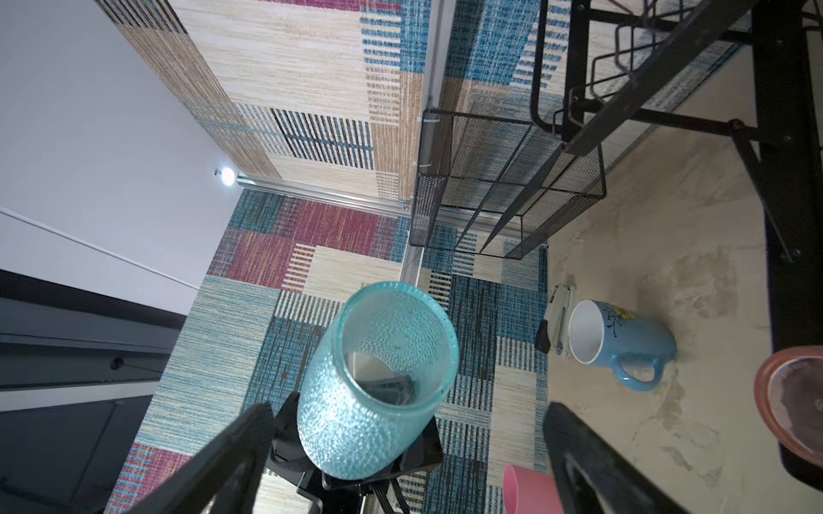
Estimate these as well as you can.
the blue mug located at (x=615, y=339)_width: 3.0 inches
the blue mug located at (x=615, y=339) depth: 14.6 inches
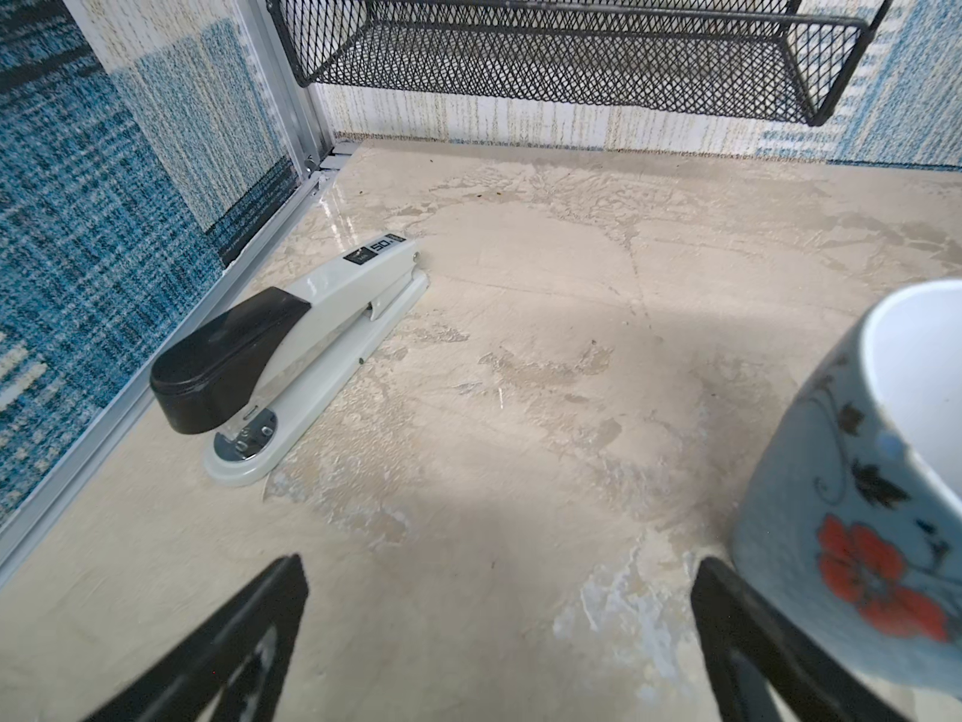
the stapler located at (x=251, y=377)_width: 2.3 inches
the stapler located at (x=251, y=377) depth: 6.9 inches
